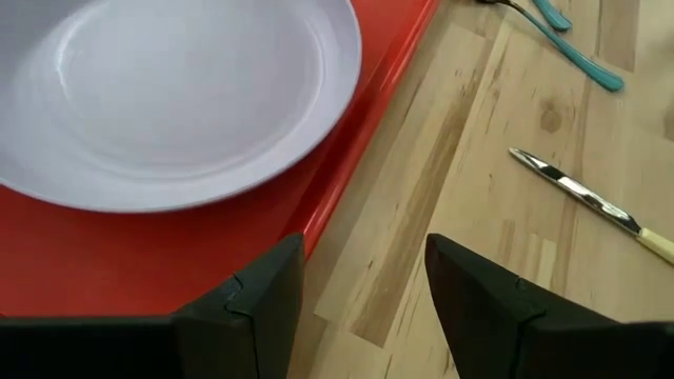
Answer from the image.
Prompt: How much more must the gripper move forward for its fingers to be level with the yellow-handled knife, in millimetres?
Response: About 117 millimeters along the axis.

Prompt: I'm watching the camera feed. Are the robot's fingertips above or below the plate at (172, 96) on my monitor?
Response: The robot's fingertips appear below the plate at (172, 96) in the image.

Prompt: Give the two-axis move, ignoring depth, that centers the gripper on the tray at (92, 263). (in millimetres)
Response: Move 145 millimeters left and 44 millimeters down to align with the tray.

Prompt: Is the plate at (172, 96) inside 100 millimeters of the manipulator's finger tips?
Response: No

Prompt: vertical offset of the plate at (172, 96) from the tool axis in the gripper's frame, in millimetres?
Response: For the arm to point straight at the plate at (172, 96), its up/down shift in the gripper frame is 39 millimeters up.

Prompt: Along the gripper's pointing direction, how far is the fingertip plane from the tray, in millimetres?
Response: Approximately 63 millimeters.

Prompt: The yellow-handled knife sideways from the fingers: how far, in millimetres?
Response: Just about 210 millimeters right.

